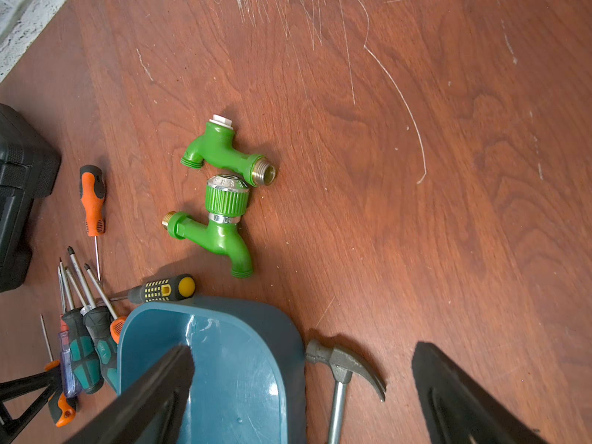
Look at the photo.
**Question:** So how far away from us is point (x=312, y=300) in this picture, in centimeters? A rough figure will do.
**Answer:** I'd say 21 centimeters.

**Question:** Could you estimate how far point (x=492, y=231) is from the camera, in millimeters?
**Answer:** Maybe 161 millimeters.

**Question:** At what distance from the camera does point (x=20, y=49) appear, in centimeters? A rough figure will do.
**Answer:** Estimated at 42 centimeters.

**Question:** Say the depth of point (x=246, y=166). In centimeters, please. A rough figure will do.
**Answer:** 22 centimeters or so.

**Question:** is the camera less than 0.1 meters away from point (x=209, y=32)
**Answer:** no

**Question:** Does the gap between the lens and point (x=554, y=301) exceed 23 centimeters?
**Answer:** no

